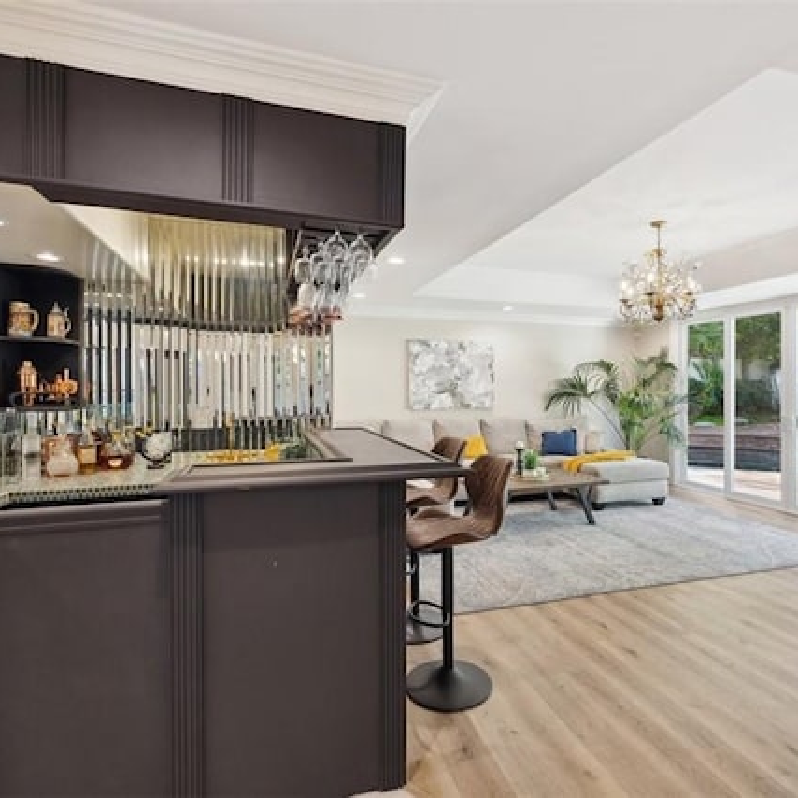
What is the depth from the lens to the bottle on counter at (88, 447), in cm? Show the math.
Opposite edges: (86, 428), (86, 472)
Actual span parallel to the image plane ≈ 20.1 cm
Span in the image = 472 − 428 = 44 px
Focal length ≈ 520 px
Depth = focal length × actual span ÷ span in the image = 520 × 20.1 ÷ 44 = 237.5 cm
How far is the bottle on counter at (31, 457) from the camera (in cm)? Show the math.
Opposite edges: (31, 429), (31, 479)
Actual span parallel to the image plane ≈ 23.3 cm
Span in the image = 479 − 429 = 50 px
Depth = focal length × actual span ÷ span in the image = 520 × 23.3 ÷ 50 = 242.3 cm
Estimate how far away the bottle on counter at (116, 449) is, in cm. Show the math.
Opposite edges: (117, 429), (117, 470)
Actual span parallel to the image plane ≈ 18.7 cm
Span in the image = 470 − 429 = 41 px
Depth = focal length × actual span ÷ span in the image = 520 × 18.7 ÷ 41 = 237.2 cm
